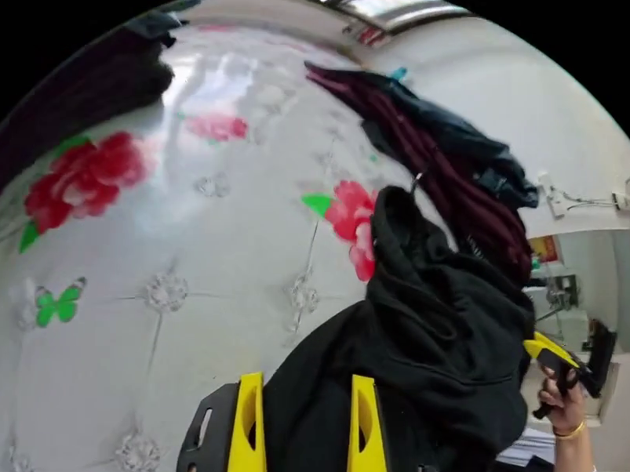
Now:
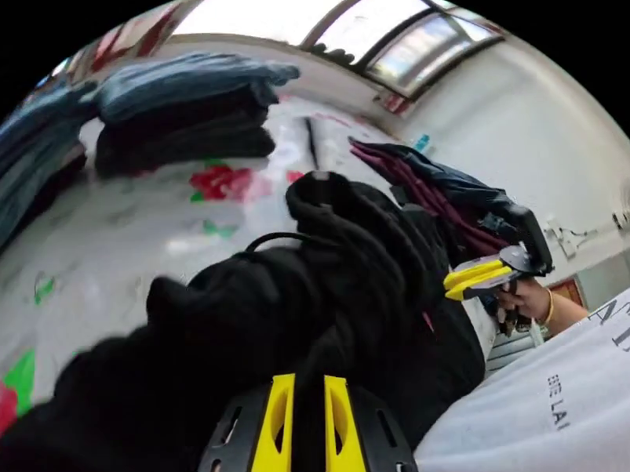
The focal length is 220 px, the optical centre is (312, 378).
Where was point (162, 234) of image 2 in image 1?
out of view
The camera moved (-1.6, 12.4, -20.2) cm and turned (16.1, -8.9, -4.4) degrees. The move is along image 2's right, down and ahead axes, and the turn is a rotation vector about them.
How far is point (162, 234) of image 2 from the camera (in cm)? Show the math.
Same point in image 1: out of view, so can't triangulate
Depth by eye: about 21.1 cm
